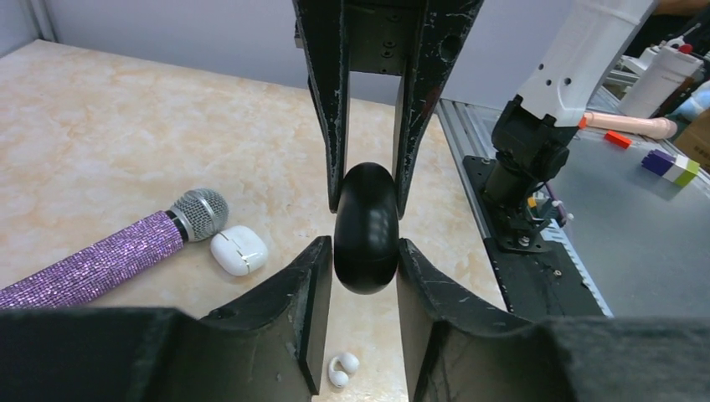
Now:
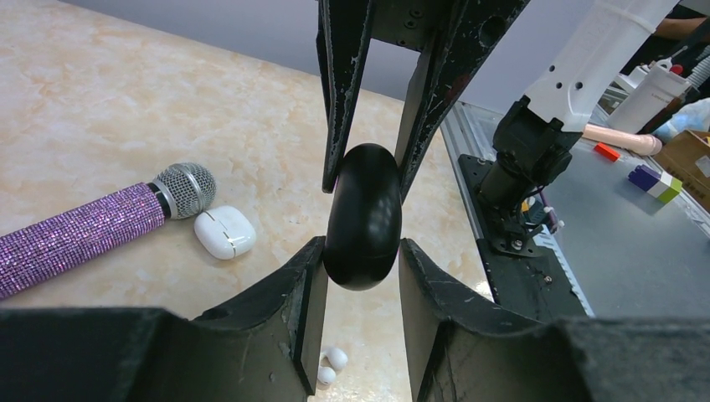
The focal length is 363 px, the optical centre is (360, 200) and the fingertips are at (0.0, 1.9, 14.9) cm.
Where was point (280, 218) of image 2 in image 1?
[290, 232]
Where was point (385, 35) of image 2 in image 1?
[365, 67]
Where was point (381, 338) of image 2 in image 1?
[391, 341]
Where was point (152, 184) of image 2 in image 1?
[170, 211]
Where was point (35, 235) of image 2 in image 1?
[71, 266]
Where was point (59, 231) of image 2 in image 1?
[91, 261]
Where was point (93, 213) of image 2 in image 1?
[119, 242]
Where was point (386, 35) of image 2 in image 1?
[366, 67]
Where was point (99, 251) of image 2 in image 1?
[126, 276]
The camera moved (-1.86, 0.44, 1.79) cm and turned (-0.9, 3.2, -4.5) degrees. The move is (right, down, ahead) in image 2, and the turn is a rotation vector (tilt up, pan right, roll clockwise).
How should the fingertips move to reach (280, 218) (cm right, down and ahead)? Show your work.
Match in image 1: (290, 232)
Lens distortion: small, but the point shifts too little to triangulate reliably
Depth by eye: about 38.1 cm
Right of the camera = (x - centre x) * depth / focal length = (280 - 360) * 38.1 / 363 = -8.4 cm
Down from the camera = (y - centre y) * depth / focal length = (218 - 200) * 38.1 / 363 = 1.9 cm
Offset = (right, down, depth) - fingertips = (-8.4, 1.9, 38.1) - (0.0, 1.9, 14.9) = (-8.4, 0.0, 23.2) cm
Between the fingers? no
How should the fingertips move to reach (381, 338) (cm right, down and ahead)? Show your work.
Match in image 1: (391, 341)
Lens distortion: small
With the camera's turn undone = (391, 341) rotated by (0.9, -3.2, 4.5) degrees = (360, 335)
Disparity in x = 360 - 381 = -21 px
Pixels from centre = 360 - 360 = 0 px
Depth = (focal length * move right - pixels from centre * move ahead) / disparity = (363 * (-1.86) - 0 * 1.79) / (-21) = (-675.18 - 0) / (-21) = -675.18 / (-21) = 32.2 cm
Right of the camera = (x - centre x) * depth / focal length = (381 - 360) * 32.2 / 363 = 1.9 cm
Down from the camera = (y - centre y) * depth / focal length = (338 - 200) * 32.2 / 363 = 12.2 cm
Offset = (right, down, depth) - fingertips = (1.9, 12.2, 32.2) - (0.0, 1.9, 14.9) = (1.9, 10.3, 17.3) cm
Between the fingers? no
